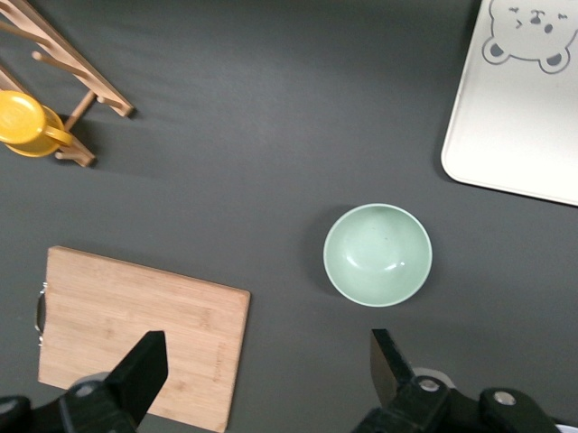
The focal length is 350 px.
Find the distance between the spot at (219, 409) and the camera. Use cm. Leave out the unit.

55.3

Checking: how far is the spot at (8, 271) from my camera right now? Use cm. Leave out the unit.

58.5

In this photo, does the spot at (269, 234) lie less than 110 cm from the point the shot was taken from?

Yes.

